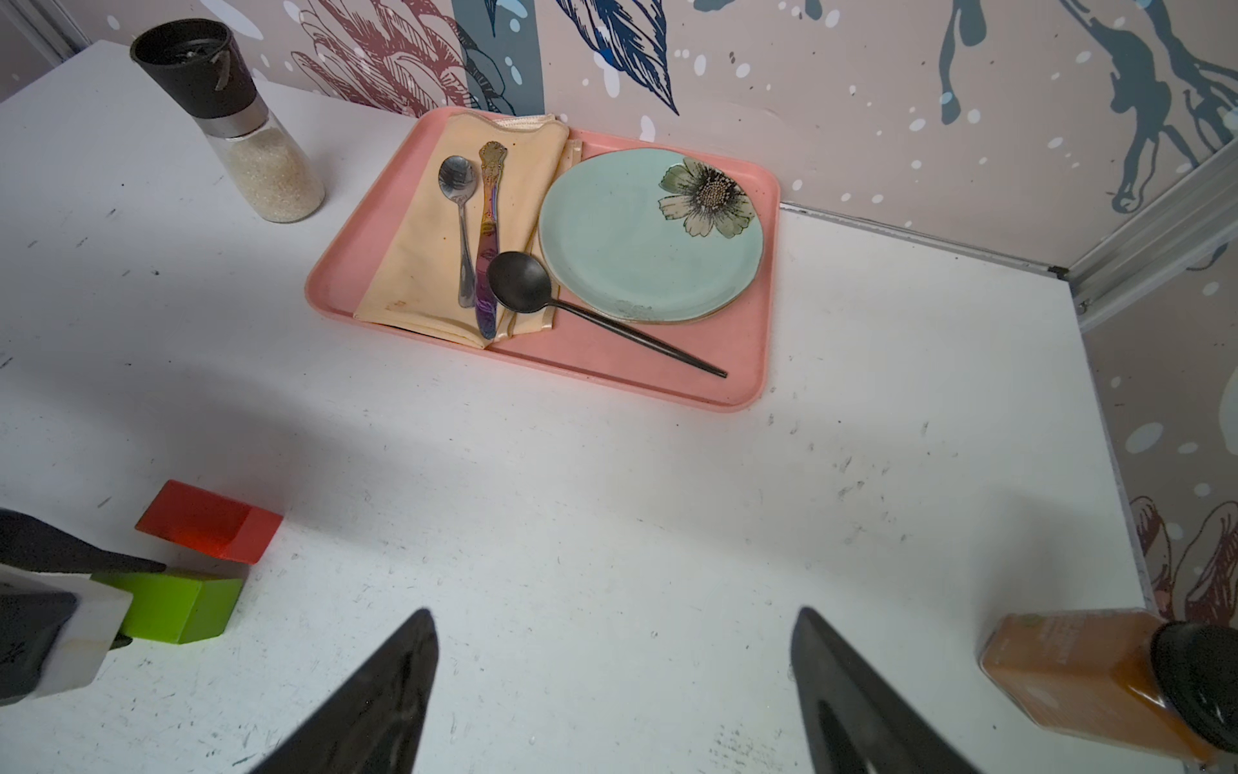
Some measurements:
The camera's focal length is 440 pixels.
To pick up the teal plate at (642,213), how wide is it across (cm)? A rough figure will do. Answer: Close to 20 cm.
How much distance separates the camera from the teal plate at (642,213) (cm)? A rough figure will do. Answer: It's 41 cm away.
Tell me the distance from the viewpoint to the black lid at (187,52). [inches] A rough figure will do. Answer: About 12 in.
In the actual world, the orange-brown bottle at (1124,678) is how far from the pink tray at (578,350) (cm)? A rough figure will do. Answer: I'd say 33 cm.
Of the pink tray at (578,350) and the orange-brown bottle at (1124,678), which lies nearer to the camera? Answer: It's the orange-brown bottle.
